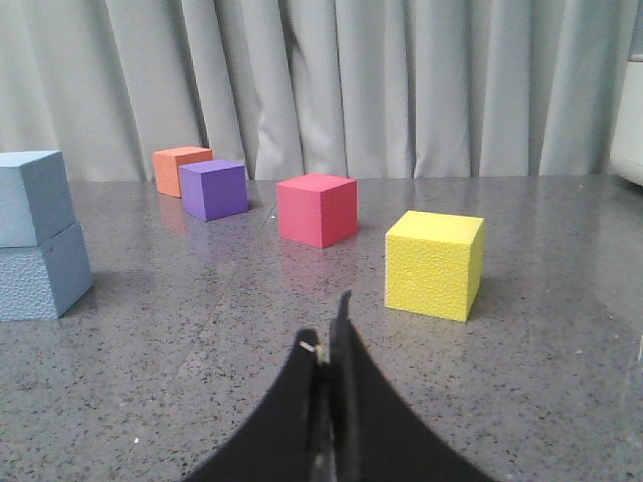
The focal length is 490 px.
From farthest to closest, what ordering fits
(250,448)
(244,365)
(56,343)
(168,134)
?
(168,134)
(56,343)
(244,365)
(250,448)

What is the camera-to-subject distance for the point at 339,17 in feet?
2.314

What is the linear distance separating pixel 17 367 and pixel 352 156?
0.556 meters

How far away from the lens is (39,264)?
14.17 inches

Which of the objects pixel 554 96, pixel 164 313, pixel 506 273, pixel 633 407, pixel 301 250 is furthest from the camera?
pixel 554 96

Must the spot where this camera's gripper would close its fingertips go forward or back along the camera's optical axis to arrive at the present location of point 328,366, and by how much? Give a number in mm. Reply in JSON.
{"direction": "back", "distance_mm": 21}

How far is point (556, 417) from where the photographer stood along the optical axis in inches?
10.11

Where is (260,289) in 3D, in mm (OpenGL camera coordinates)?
(-48, -50, -411)

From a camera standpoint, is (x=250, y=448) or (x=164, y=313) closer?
(x=250, y=448)

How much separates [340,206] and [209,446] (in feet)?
0.978

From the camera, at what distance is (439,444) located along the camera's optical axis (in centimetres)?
6.9

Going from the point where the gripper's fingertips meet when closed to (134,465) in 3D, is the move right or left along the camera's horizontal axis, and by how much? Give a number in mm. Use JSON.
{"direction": "left", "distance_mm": 90}

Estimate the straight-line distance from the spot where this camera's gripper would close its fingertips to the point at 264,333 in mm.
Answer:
234

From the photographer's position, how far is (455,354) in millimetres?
312

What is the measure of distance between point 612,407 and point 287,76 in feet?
2.019

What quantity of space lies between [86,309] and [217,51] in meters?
0.477

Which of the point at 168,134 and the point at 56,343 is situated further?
the point at 168,134

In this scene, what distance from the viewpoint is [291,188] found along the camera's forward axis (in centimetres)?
49.9

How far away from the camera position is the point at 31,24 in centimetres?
74.3

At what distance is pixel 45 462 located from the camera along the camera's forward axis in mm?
239

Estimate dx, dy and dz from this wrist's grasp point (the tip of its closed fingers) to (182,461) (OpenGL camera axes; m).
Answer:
(-0.068, -0.078, -0.121)

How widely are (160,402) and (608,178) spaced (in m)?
0.705

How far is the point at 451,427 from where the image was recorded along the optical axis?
0.828ft

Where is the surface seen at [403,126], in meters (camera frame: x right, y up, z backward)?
(0.130, 0.158, -0.757)

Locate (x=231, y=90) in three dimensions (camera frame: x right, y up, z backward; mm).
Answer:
(-134, 213, -764)

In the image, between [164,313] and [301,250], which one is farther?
[301,250]

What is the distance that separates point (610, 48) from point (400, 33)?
11.47 inches
